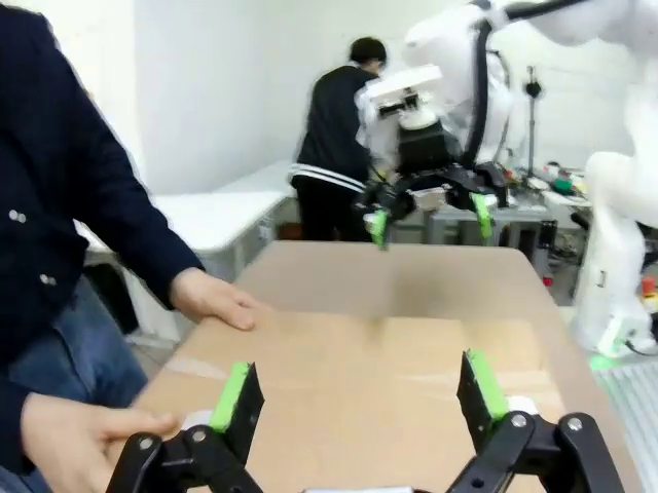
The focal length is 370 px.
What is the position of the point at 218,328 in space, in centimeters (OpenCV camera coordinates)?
(-13.1, 9.4, 46.0)

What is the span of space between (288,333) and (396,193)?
0.20 m

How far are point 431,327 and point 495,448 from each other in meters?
0.36

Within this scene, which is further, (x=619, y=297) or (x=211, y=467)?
(x=619, y=297)

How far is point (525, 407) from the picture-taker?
96 millimetres

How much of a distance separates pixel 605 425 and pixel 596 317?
0.955 feet

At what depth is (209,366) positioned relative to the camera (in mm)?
395

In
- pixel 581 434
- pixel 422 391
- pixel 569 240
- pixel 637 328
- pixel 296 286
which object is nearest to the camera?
pixel 581 434

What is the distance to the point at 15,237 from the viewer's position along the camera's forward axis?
0.32m

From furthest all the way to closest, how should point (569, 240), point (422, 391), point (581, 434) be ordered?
point (569, 240) → point (422, 391) → point (581, 434)

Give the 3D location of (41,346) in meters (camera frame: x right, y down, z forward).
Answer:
(-0.350, 0.116, 0.366)

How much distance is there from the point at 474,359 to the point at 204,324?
410 mm

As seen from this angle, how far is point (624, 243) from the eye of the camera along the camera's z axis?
0.50 metres

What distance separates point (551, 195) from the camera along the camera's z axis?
4.335 feet

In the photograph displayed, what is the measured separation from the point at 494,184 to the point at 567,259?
1.57 m

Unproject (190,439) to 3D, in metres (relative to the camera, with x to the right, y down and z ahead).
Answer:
(-0.039, 0.055, 0.098)

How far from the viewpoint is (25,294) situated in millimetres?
333

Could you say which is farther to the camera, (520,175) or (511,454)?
(520,175)

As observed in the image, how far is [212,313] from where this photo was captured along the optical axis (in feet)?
1.56

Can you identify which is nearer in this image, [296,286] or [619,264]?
[619,264]

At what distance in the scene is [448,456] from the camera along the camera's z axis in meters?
0.26

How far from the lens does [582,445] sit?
71mm

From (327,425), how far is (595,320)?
0.57m
